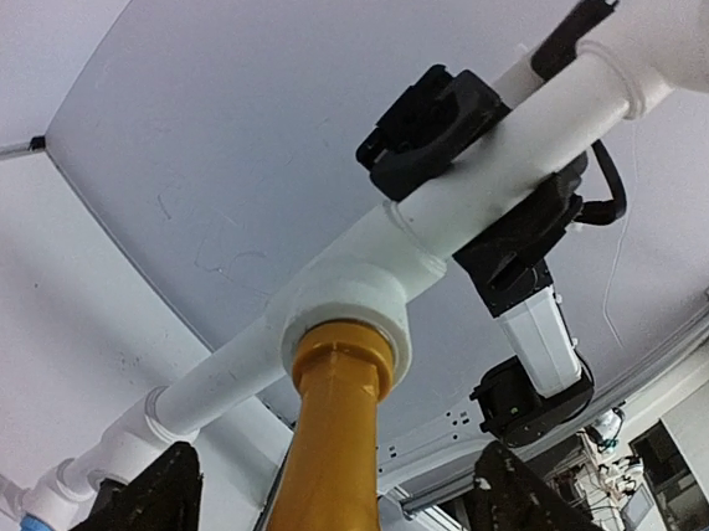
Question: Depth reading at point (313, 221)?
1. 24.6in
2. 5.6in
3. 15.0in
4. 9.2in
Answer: 1

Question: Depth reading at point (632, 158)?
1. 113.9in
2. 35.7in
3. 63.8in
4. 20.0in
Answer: 4

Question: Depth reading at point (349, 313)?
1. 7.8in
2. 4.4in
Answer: 2

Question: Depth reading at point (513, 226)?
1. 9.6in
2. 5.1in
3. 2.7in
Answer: 2

